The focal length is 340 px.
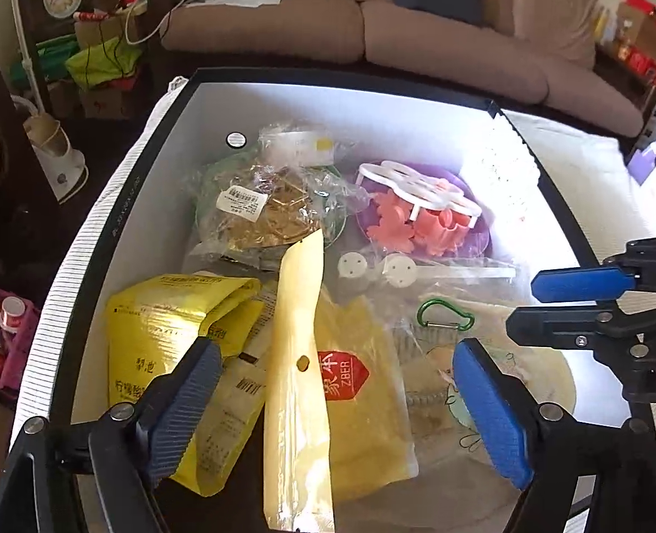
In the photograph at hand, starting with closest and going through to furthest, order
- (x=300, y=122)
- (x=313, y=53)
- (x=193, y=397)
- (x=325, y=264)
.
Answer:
(x=193, y=397), (x=325, y=264), (x=300, y=122), (x=313, y=53)

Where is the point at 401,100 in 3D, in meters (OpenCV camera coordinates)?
(0.068, -0.152, 0.285)

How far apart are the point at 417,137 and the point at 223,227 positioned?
0.725 feet

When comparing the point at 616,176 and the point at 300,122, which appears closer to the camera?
the point at 300,122

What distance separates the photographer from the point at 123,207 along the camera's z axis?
0.160 meters

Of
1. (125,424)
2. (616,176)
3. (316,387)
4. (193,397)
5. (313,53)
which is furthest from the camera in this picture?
(313,53)

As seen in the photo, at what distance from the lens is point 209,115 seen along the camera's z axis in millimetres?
284

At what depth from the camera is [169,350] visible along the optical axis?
130mm

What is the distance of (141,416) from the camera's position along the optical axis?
7.0 centimetres

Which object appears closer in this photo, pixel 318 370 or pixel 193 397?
pixel 193 397

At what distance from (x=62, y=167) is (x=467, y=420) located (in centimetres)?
117.2

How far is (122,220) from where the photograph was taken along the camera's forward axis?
158 millimetres

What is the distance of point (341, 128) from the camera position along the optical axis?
0.311 m

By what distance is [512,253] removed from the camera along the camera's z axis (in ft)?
0.873

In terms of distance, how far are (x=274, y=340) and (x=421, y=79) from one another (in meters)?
0.983

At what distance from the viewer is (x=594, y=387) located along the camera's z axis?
0.159 metres

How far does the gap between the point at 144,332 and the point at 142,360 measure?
1.2 cm

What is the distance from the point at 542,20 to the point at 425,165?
58.46 inches

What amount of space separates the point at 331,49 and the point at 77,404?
983 mm

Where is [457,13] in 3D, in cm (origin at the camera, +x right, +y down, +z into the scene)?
(48.6, -94.8, 96.5)

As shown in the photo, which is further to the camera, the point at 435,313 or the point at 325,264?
the point at 325,264

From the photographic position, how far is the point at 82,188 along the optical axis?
0.849 meters

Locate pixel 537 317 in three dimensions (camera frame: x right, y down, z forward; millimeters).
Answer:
(91, 23, 128)
